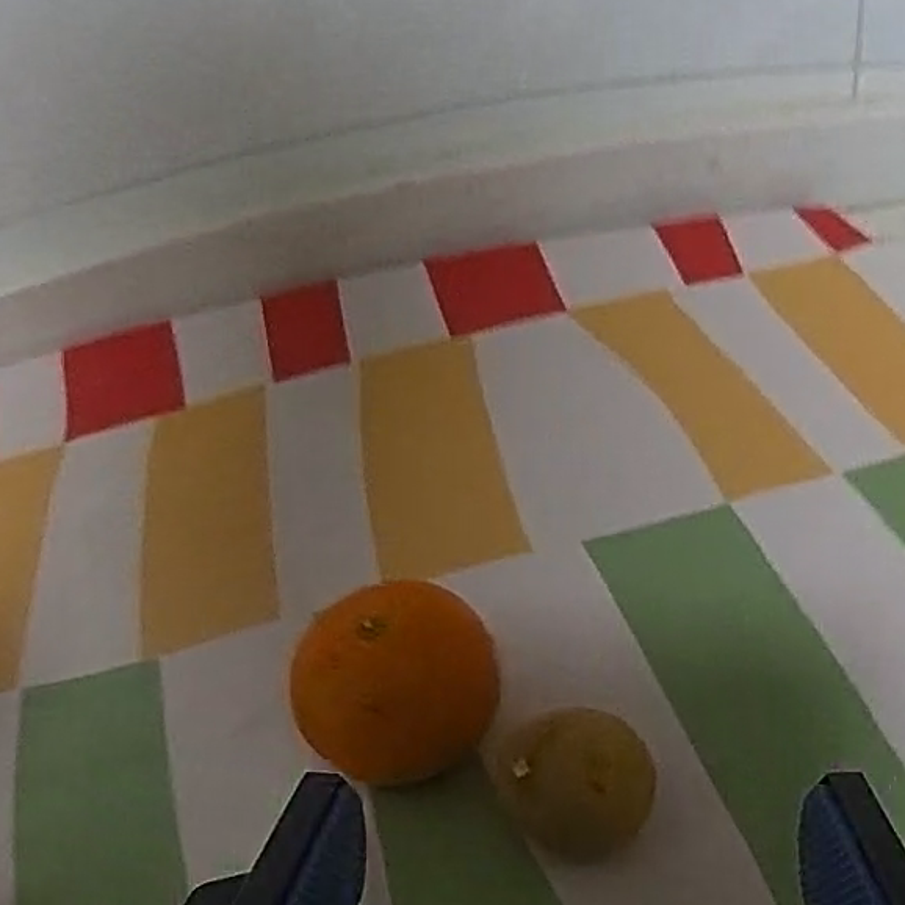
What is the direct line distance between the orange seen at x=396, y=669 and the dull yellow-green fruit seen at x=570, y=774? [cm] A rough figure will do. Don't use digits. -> four centimetres
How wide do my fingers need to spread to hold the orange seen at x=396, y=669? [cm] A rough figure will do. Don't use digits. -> four centimetres
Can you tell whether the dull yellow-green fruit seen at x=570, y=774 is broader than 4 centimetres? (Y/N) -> N
